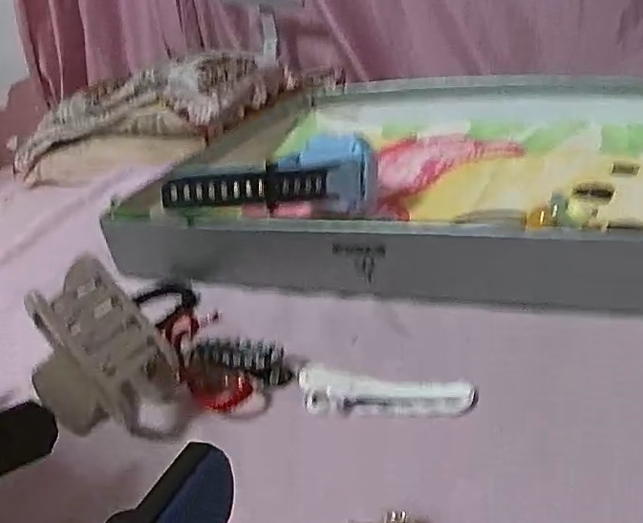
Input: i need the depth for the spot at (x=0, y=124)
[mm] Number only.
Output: 2311
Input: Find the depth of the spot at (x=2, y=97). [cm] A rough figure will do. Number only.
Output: 222
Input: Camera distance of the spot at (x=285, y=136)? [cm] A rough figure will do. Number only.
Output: 47
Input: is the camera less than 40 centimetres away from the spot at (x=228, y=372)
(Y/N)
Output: Y
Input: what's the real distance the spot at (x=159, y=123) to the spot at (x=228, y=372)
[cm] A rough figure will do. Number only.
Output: 107
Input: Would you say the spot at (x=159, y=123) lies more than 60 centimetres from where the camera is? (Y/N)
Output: Y
